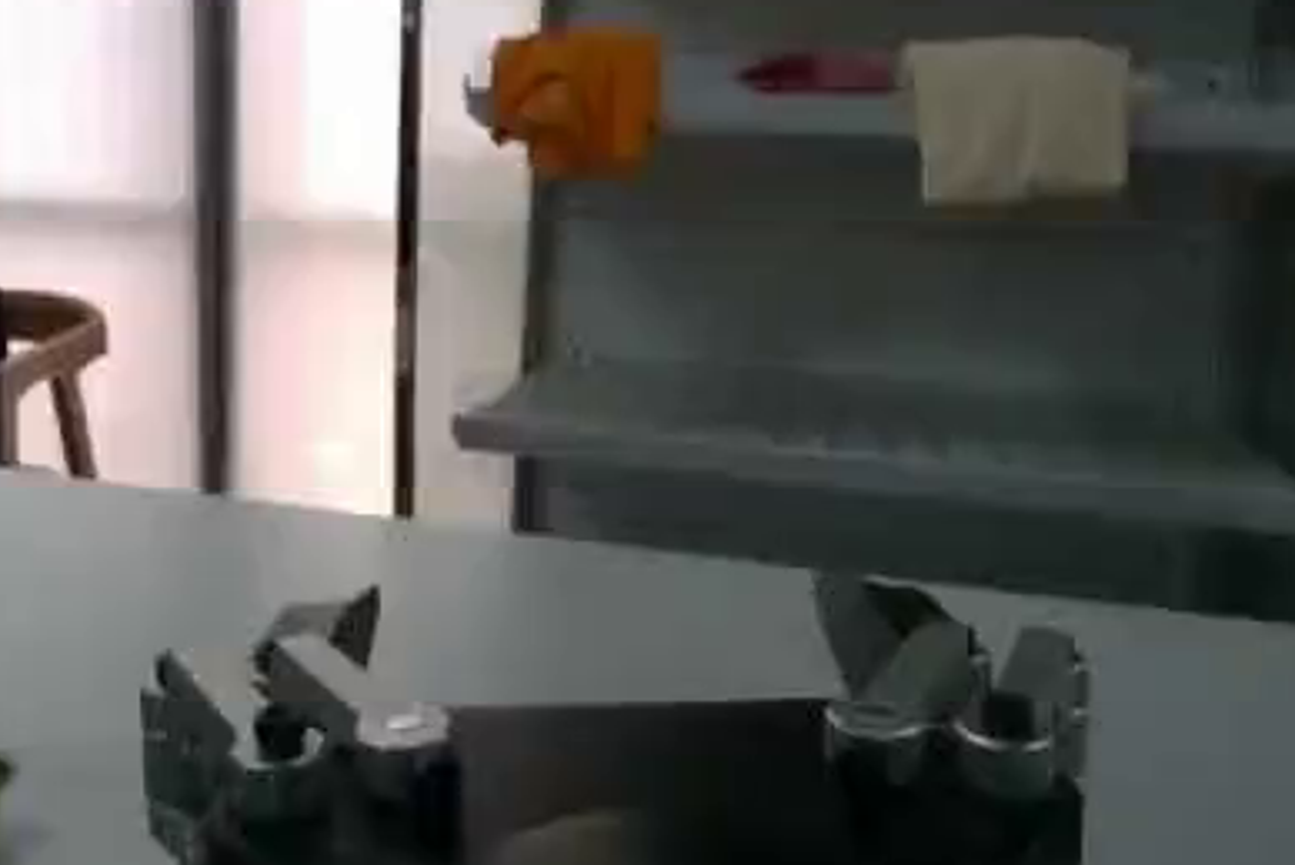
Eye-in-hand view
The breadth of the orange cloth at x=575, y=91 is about 189 mm.
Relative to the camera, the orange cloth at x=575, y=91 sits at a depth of 1156 mm.
